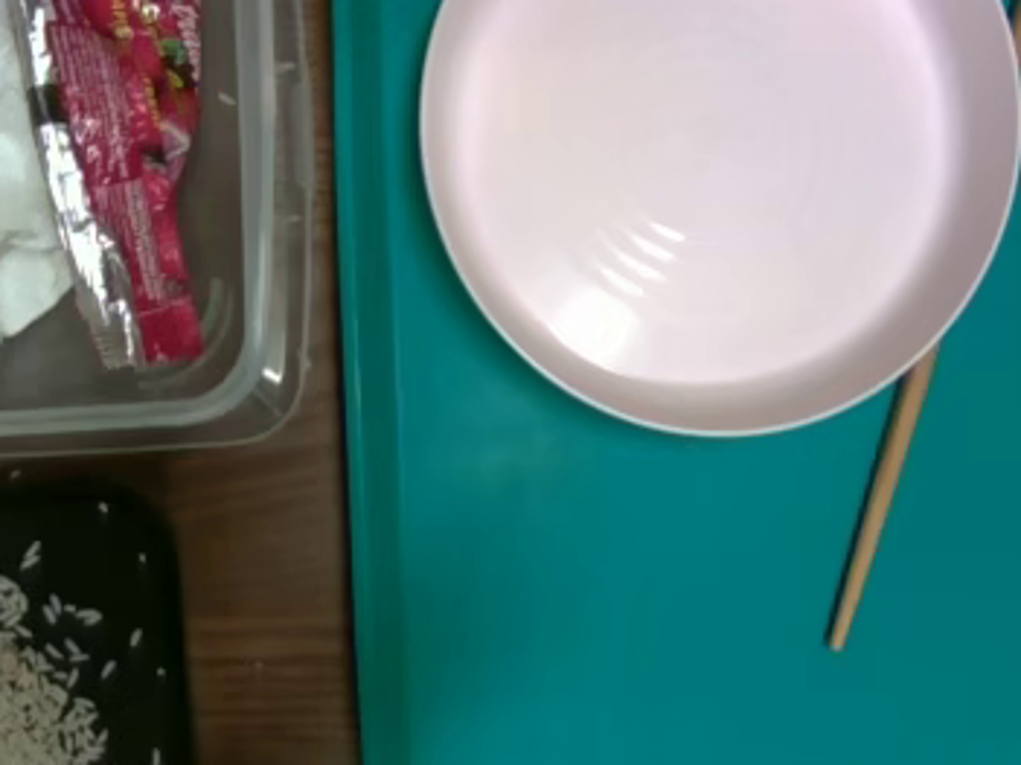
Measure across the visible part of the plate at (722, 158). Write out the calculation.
Real size ≈ 17.9 cm
Opposite edges: (437, 215), (1007, 215)
Apparent size = 1007 − 437 = 570 px
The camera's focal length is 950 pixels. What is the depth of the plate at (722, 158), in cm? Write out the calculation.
Depth = focal length × real size / apparent size = 950 × 17.9 / 570 = 29.8 cm
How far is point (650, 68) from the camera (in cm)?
29.8
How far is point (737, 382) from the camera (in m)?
0.30
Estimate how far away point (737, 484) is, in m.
0.31
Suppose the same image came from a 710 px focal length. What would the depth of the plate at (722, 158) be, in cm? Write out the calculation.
Depth = focal length × real size / apparent size = 710 × 17.9 / 570 = 22.3 cm
